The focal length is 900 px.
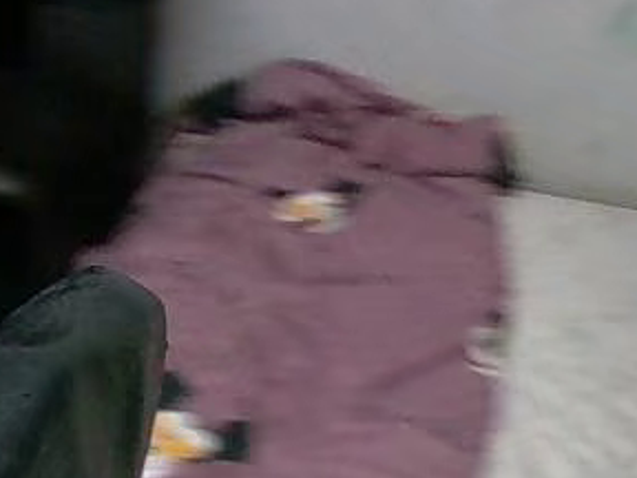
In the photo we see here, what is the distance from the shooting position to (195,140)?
4.149 ft

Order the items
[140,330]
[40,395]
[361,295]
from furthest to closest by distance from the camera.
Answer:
[361,295] > [140,330] > [40,395]

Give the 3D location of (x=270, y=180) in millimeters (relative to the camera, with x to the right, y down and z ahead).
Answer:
(-57, -72, 1128)

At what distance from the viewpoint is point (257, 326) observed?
2.824 feet

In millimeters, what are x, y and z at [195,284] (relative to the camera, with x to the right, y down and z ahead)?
(-122, 47, 915)

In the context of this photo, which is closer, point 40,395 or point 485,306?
point 40,395

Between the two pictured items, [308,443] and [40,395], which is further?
[308,443]

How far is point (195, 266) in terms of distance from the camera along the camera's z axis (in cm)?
94.0

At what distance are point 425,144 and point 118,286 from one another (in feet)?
3.825

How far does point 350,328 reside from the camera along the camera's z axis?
0.858m

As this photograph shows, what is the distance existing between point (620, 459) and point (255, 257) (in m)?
0.426

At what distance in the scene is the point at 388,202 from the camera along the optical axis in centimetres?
111.9

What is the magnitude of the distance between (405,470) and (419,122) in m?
0.691

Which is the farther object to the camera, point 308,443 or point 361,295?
point 361,295

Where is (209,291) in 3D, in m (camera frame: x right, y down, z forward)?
(-0.109, 0.053, 0.910)

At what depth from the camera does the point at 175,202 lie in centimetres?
108.2

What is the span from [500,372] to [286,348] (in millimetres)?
215

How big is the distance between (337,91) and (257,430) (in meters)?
0.684

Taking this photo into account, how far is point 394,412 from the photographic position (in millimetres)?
745

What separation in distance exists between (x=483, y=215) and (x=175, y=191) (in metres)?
0.382

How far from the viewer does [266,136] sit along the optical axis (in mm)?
1245

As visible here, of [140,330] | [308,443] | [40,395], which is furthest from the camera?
[308,443]

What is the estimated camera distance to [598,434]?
787mm
